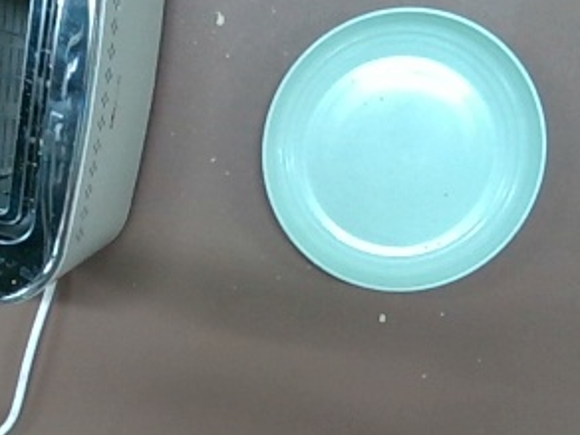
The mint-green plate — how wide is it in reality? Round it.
Approximately 20 centimeters
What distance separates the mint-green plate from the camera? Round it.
Approximately 56 centimeters
